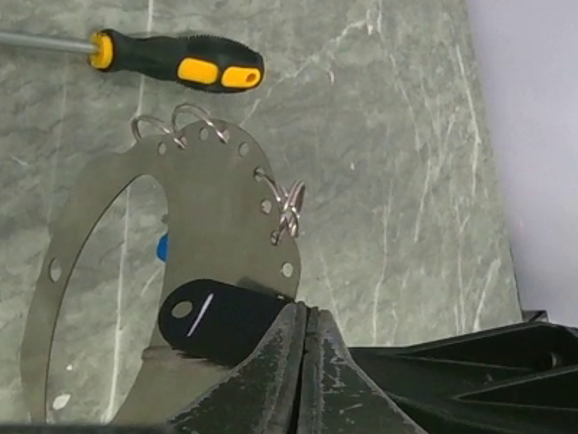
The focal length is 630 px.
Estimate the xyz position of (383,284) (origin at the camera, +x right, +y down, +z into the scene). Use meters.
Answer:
(0.075, 0.053, 0.485)

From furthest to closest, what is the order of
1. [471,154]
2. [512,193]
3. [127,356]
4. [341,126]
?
1. [512,193]
2. [471,154]
3. [341,126]
4. [127,356]

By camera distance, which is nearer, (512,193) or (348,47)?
(348,47)

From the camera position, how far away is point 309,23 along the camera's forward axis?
0.455m

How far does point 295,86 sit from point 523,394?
1.019 ft

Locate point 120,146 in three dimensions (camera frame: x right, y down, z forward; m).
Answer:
(-0.085, -0.036, 0.329)

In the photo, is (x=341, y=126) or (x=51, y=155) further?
(x=341, y=126)

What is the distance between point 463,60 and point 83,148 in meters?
0.443

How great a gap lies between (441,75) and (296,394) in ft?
1.796

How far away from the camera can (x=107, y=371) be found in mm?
307

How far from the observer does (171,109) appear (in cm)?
35.5

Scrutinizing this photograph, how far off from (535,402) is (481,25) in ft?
2.045

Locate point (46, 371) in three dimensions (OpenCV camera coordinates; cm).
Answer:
(-10.8, 6.9, 28.5)

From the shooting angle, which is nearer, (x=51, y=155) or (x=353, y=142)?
(x=51, y=155)

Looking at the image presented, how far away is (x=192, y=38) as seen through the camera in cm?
34.5

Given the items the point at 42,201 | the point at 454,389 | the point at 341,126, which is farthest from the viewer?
the point at 341,126

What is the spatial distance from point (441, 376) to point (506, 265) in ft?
1.725

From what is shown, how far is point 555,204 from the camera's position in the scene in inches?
26.97

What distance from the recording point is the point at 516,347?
0.599 ft

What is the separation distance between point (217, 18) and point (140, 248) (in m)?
0.153

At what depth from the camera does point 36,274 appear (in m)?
0.288

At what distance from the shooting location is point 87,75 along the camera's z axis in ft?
1.050

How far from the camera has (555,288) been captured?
0.703m
